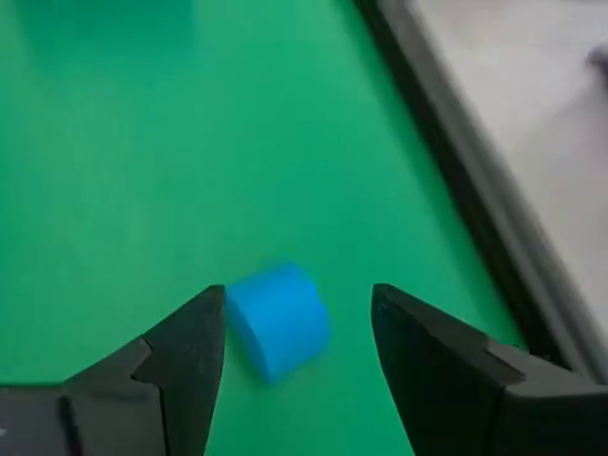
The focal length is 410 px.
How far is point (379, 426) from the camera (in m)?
0.159
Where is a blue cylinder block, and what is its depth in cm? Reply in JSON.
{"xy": [279, 321], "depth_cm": 14.8}
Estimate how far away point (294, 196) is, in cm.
19.9
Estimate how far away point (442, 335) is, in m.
0.074
